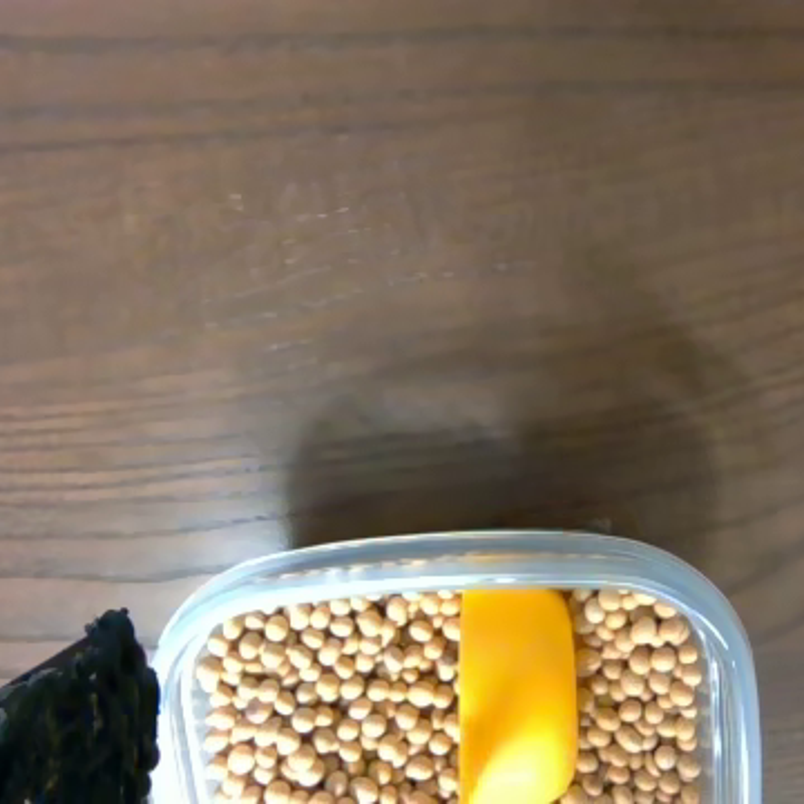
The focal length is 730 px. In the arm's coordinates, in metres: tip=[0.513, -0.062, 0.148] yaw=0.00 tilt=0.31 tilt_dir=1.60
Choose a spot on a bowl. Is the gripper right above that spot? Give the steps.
Bowl: at (483, 559)
Where the gripper would land: (492, 448)
Gap right in the image ≈ -0.002 m
Gap up in the image ≈ -0.016 m
Image right, in the arm's axes = (cos(yaw), sin(yaw)) = (cos(0.00), sin(0.00)) = (1.000, 0.000)
Image up, in the arm's axes = (-sin(yaw), cos(yaw)) = (0.000, 1.000)
Move = gap right × image right + gap up × image up = -0.002 × (1.000, 0.000) + (-0.016) × (0.000, 1.000) = (-0.002, -0.016) m
Target = tip + move = (0.513, -0.062) + (-0.002, -0.016) = (0.511, -0.078) m
Distance to move = √((-0.002)² + (-0.016)²) = 0.016 m
Lined up (within 0.02 m)? 0.016 < 0.02, so yes
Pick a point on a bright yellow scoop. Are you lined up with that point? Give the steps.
Bright yellow scoop: at (519, 648)
Where the gripper would land: (492, 448)
Gap right in the image ≈ 0.008 m
Gap up in the image ≈ -0.041 m
Image right, in the arm's axes = (cos(yaw), sin(yaw)) = (cos(0.00), sin(0.00)) = (1.000, 0.000)
Image up, in the arm's axes = (-sin(yaw), cos(yaw)) = (0.000, 1.000)
Move = gap right × image right + gap up × image up = 0.008 × (1.000, 0.000) + (-0.041) × (0.000, 1.000) = (0.008, -0.041) m
Target = tip + move = (0.513, -0.062) + (0.008, -0.041) = (0.521, -0.103) m
Distance to move = √(0.008² + (-0.041)²) = 0.042 m
Lined up (within 0.02 m)? 0.042 ≥ 0.02, so no
